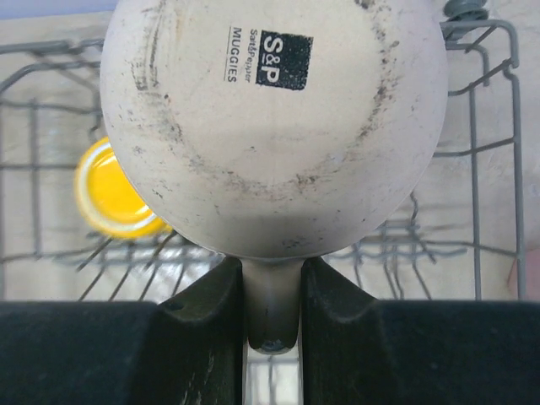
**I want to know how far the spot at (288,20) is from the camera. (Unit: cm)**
7 centimeters

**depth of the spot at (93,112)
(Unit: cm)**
34 centimeters

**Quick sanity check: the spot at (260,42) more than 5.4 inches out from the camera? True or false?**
false

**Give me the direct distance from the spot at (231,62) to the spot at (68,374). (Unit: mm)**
68 millimeters

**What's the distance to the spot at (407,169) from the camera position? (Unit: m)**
0.08 meters

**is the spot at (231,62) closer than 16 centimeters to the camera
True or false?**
true

